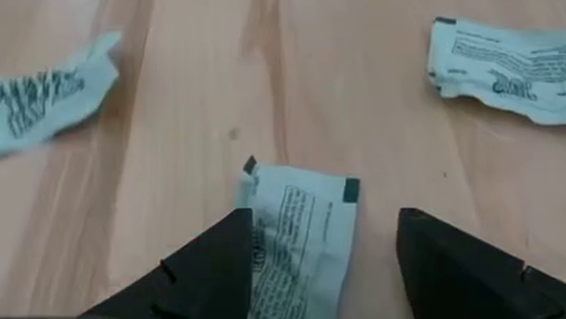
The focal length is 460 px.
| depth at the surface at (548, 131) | 12.3 cm |
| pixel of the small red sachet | can't see any small red sachet |
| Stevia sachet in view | yes |
